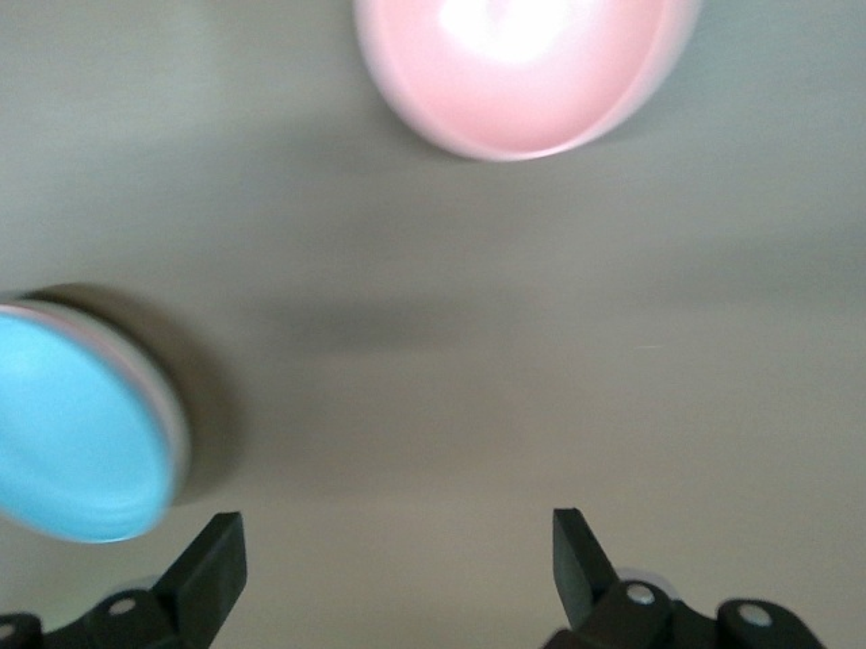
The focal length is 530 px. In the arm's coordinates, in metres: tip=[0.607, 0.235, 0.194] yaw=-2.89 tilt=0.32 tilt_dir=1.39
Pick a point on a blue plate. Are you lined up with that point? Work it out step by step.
Blue plate: pixel (68, 427)
Spot straight below the gripper: (457, 300)
Offset right in the image ≈ -0.292 m
Offset up in the image ≈ -0.104 m
Image right, in the arm's axes = (cos(yaw), sin(yaw)) = (cos(-2.89), sin(-2.89)) = (-0.969, -0.249)
Image up, in the arm's axes = (-sin(yaw), cos(yaw)) = (0.249, -0.969)
Move = offset right × image right + offset up × image up = -0.292 × (-0.969, -0.249) + (-0.104) × (0.249, -0.969) = (0.257, 0.173) m
Target = tip + move = (0.607, 0.235) + (0.257, 0.173) = (0.864, 0.408) m
Length of the move = √(0.257² + 0.173²) = 0.310 m
Lined up (within 0.02 m)? 0.310 ≥ 0.02, so no
